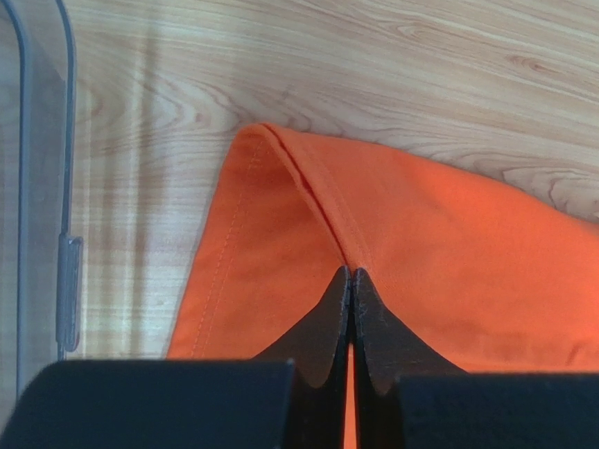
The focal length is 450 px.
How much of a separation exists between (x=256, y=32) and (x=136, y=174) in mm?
92

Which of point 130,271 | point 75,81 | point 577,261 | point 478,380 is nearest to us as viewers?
point 478,380

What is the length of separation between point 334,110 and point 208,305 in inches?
4.91

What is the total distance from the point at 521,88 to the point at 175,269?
227 mm

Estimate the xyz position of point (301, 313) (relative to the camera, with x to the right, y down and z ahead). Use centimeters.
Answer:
(0.2, 5.0, 25.3)

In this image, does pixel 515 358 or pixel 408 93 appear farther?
pixel 515 358

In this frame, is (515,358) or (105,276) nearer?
(105,276)

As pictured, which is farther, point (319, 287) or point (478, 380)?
point (319, 287)

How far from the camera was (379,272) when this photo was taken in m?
0.250

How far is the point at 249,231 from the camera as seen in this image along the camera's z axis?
0.243 meters

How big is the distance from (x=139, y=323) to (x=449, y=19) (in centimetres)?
23.6

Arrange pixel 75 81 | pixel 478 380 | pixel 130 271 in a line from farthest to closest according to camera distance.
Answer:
pixel 130 271 > pixel 75 81 > pixel 478 380

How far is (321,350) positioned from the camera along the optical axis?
3.23 inches

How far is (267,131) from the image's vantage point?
8.80 inches

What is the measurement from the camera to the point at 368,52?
9.40 inches

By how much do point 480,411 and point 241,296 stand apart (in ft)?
0.737

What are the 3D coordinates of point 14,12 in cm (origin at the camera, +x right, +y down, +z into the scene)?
(-12.2, -9.1, 20.8)

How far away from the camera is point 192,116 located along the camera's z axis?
22.9 cm

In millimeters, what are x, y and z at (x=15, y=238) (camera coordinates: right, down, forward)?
(-131, 7, 225)

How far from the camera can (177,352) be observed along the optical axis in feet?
0.820

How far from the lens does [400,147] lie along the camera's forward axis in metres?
0.253

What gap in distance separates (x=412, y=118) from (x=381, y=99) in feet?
0.071

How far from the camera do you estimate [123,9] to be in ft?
0.704
